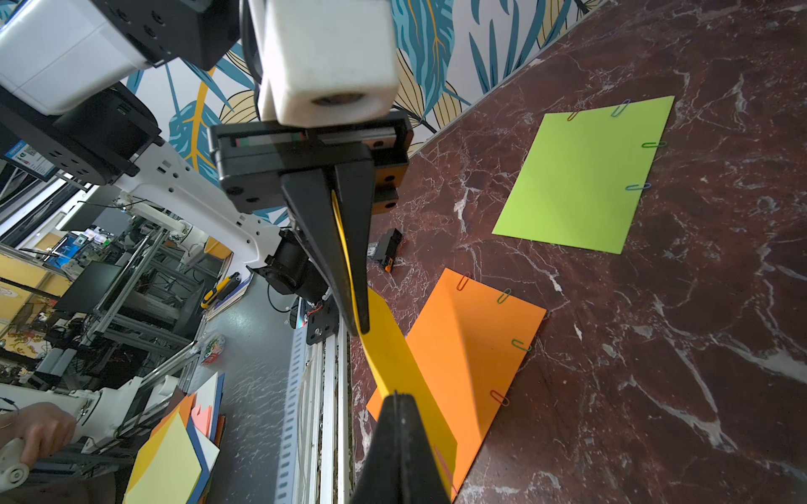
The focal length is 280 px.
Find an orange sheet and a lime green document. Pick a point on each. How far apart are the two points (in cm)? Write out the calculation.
Orange sheet: pixel (463, 333), depth ≈ 35.1 cm
Lime green document: pixel (570, 203), depth ≈ 35.3 cm
Gap in the image plane ≈ 20.1 cm
Depth gap = 35.3 - 35.1 = 0.2 cm
Distance = √(gap in the image plane² + depth gap²) = √(20.1² + 0.2²) = 20.1 cm
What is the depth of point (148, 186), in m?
0.34
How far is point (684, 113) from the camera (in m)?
0.33
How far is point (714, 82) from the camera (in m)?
0.32
